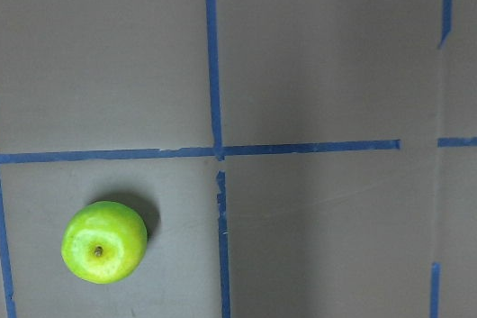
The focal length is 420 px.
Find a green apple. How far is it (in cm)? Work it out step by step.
Pixel: (103, 247)
Edge pixels: (91, 281), (117, 203)
Size in the image = sqrt((117 - 91)**2 + (281 - 203)**2) = 82 px
True size ~ 7.8 cm
Distance = focal length * true size / size in the image = 420 * 7.8 / 82 = 40.0 cm
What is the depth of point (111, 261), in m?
0.393
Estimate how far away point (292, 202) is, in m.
0.456
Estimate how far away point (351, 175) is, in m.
0.453
